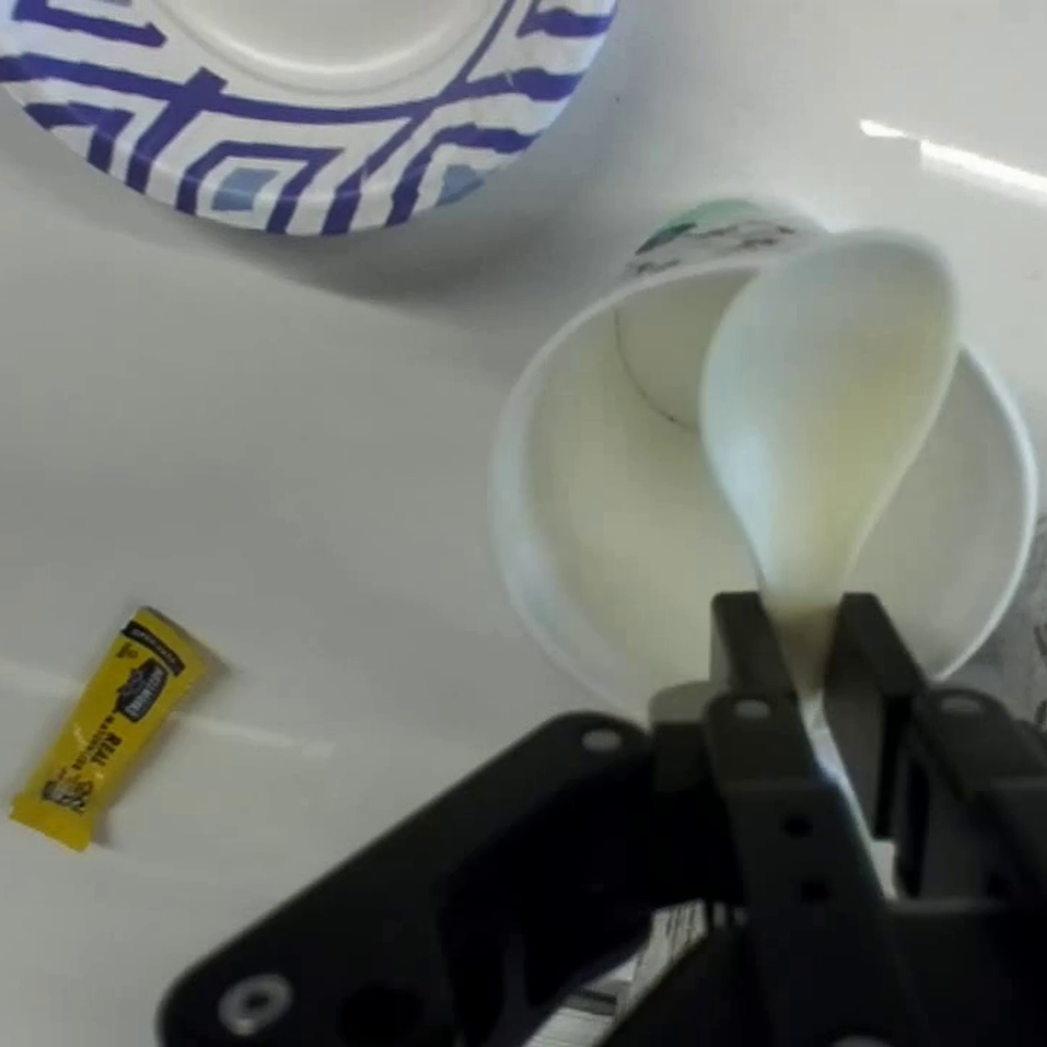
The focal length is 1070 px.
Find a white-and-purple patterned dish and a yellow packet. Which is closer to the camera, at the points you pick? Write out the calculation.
White-and-purple patterned dish: pixel (335, 151), depth: about 23.4 cm
Yellow packet: pixel (111, 727), depth: about 34.1 cm
Depths: 23.4 < 34.1
Closer: white-and-purple patterned dish
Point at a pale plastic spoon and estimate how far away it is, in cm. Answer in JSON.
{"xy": [831, 380], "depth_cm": 15.1}
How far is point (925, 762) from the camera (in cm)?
12.1
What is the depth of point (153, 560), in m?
0.32
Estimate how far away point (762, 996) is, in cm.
7.6
